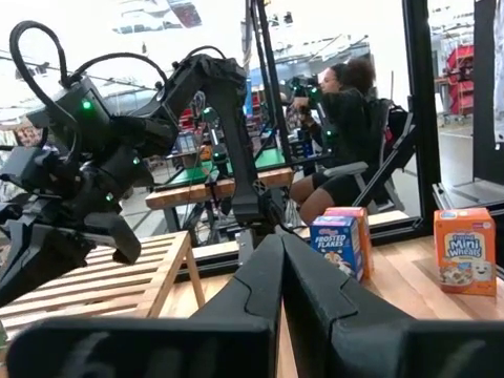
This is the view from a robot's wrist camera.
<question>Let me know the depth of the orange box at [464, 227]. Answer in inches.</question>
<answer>It's 19.6 inches away.</answer>
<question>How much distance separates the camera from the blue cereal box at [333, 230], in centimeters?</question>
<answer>Depth: 57.3 centimeters.</answer>
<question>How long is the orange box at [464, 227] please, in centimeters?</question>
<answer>Around 13.1 centimeters long.</answer>
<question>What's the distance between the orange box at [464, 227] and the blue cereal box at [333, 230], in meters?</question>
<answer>It's about 0.193 meters.</answer>
